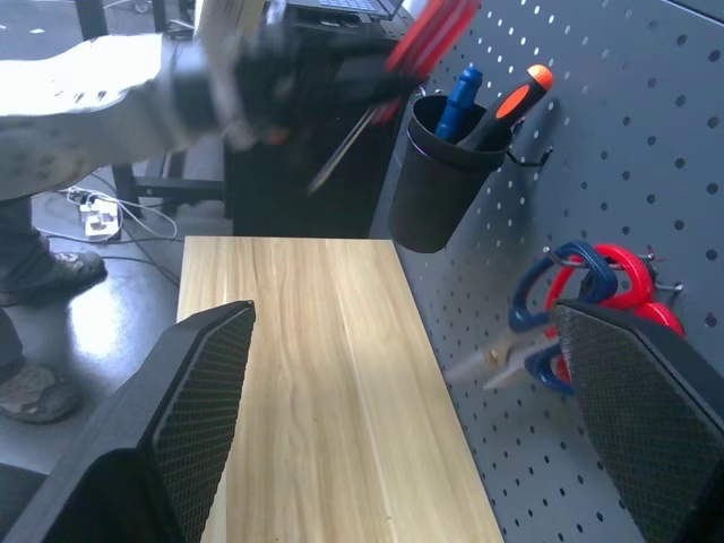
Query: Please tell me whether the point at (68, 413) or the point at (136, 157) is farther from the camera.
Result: point at (68, 413)
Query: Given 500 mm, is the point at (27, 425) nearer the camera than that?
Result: no
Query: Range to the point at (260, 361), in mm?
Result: 472
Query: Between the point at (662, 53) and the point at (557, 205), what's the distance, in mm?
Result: 112
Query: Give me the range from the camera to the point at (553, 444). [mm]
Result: 330
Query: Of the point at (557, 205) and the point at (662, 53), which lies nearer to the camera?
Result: point at (662, 53)
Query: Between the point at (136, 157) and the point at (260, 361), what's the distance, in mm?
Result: 269
